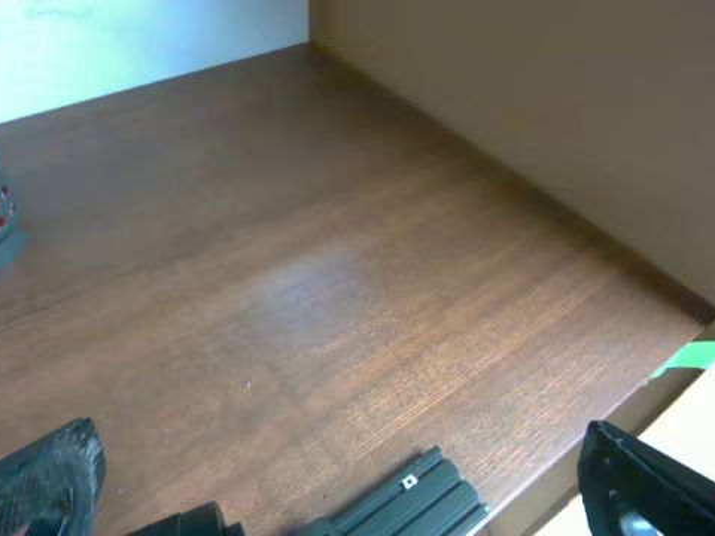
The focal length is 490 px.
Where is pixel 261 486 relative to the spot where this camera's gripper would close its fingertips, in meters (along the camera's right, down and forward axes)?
(-0.072, 0.135, 0.278)

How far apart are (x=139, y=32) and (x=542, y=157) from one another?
2.091ft

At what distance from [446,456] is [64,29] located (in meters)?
0.762

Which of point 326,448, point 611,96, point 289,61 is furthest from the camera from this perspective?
point 289,61

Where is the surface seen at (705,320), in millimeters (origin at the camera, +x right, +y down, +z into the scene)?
(359, 55, 506)

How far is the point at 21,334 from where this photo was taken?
45.4 centimetres

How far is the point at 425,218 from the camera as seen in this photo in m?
0.597

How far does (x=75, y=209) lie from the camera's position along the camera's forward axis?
0.580m

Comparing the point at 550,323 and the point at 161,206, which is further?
the point at 161,206

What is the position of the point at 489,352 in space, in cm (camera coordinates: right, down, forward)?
(12.6, 8.1, 46.7)

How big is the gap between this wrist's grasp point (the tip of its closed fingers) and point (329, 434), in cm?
32.7

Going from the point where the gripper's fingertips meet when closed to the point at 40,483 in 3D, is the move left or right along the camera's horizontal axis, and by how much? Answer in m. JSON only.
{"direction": "left", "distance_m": 0.047}

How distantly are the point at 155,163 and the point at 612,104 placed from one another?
1.860 ft

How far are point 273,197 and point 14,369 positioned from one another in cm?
33.1

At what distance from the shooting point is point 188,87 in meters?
0.799

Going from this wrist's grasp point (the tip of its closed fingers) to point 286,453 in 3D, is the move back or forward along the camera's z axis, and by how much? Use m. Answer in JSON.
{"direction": "forward", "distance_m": 0.296}

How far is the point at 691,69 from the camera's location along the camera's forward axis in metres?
0.457

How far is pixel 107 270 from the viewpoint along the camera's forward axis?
51.6 cm

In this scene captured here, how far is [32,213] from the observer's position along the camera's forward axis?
22.53 inches

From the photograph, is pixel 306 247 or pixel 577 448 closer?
pixel 577 448

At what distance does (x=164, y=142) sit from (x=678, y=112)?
2.061 feet

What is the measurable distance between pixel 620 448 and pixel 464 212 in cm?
54.0

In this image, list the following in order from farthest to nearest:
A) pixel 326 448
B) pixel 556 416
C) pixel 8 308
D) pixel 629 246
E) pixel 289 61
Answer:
pixel 289 61 → pixel 629 246 → pixel 8 308 → pixel 556 416 → pixel 326 448

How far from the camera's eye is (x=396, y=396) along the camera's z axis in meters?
0.430

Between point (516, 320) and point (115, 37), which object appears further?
point (115, 37)

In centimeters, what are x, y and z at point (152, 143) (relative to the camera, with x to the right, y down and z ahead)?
(-29.4, -17.8, 68.2)

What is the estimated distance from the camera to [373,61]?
826mm
